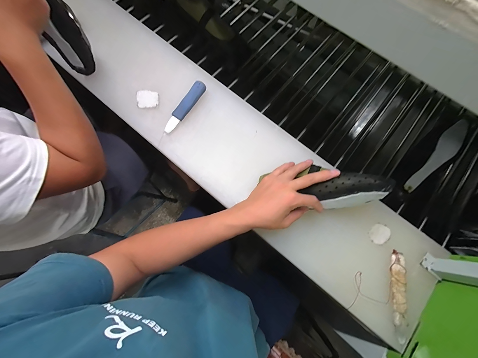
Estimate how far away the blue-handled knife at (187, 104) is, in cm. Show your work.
Edge pixels: (202, 82), (165, 132)
Actual size across the view: about 15.7 cm
Size in the image = sqrt((202 - 165)^2 + (132 - 82)^2) = 62 px
Focal length: about 200 px
Depth = focal length * actual size / size in the image = 200 * 15.7 / 62 = 50.6 cm
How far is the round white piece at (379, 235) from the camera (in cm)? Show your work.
Edge pixels: (368, 234), (390, 234)
Actual size across the view: about 5.0 cm
Size in the image = 390 - 368 = 22 px
Depth = focal length * actual size / size in the image = 200 * 5.0 / 22 = 45.5 cm
